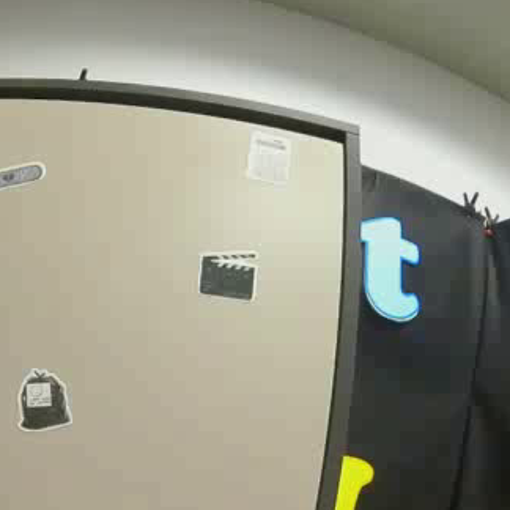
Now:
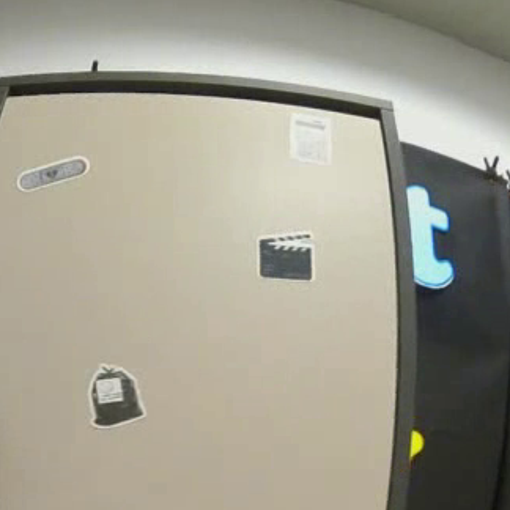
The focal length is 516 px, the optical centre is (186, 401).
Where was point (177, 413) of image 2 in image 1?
[105, 422]
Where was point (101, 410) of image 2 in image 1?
[29, 413]
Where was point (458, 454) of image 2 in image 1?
[409, 486]
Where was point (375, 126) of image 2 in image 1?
[337, 150]
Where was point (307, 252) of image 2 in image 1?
[250, 271]
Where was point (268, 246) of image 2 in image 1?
[211, 263]
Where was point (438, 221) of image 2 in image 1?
[408, 253]
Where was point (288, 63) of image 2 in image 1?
[278, 86]
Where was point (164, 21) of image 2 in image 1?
[161, 35]
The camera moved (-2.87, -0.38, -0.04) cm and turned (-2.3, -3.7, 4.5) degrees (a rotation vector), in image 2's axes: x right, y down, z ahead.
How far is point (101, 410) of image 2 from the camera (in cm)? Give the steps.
In image 1: (29, 413)
Lens distortion: too large to triangulate
Depth by eye ≈ 37.8 cm
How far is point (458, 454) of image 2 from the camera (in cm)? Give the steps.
In image 1: (409, 486)
Lens distortion: too large to triangulate
Depth by eye ≈ 92.0 cm
